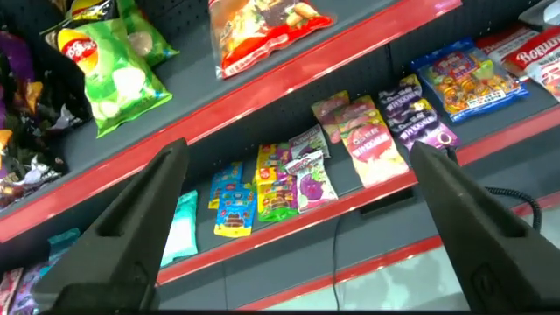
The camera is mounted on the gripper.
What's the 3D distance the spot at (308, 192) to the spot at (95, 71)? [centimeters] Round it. 50 cm
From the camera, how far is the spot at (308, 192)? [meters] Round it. 0.73 m
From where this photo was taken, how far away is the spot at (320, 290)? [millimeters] 1017 mm
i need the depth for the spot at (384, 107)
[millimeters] 779 mm
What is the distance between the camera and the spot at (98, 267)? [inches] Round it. 3 in
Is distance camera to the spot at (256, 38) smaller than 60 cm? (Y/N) Y
